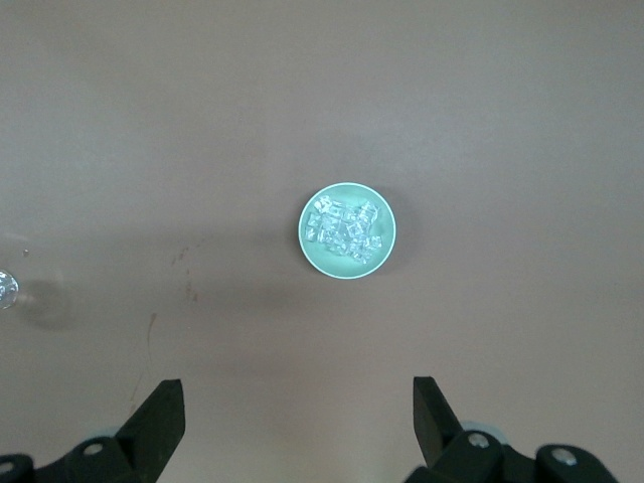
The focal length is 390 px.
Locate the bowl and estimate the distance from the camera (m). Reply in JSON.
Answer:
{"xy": [390, 243], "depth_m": 0.542}

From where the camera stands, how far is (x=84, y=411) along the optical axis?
0.656 metres

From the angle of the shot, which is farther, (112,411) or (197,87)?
(112,411)

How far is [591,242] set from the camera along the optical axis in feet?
1.892

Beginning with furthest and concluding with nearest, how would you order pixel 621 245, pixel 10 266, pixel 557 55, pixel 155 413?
pixel 10 266, pixel 621 245, pixel 557 55, pixel 155 413

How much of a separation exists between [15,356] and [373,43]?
759 mm

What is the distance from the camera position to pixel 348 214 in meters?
0.564

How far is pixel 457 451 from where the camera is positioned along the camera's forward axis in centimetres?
10.0

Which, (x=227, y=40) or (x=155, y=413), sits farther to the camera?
(x=227, y=40)

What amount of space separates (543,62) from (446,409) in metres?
0.584

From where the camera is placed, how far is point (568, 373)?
610mm

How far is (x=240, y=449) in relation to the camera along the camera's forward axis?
2.149ft

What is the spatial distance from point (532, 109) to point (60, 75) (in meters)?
0.690

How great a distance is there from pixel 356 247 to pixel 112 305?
40.4 centimetres

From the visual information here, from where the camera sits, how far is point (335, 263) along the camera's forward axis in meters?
0.570

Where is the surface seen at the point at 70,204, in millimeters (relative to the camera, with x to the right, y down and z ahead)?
(-394, -60, 601)

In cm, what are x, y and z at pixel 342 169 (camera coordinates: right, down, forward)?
(2.7, -10.9, 57.6)

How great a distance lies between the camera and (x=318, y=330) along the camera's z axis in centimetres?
61.6
